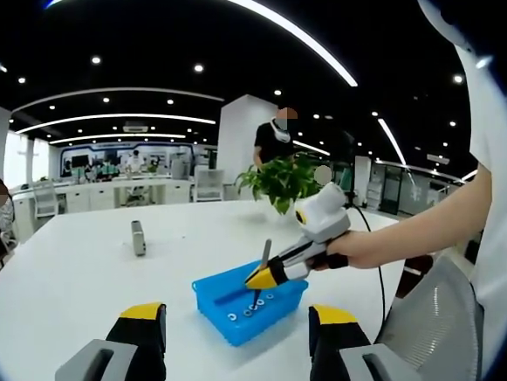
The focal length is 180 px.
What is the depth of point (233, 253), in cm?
51.5
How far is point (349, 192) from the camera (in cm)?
164.6
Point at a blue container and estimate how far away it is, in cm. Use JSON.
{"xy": [222, 294], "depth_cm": 31.5}
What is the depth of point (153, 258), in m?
0.438
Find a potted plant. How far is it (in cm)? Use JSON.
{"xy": [284, 181], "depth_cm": 69.3}
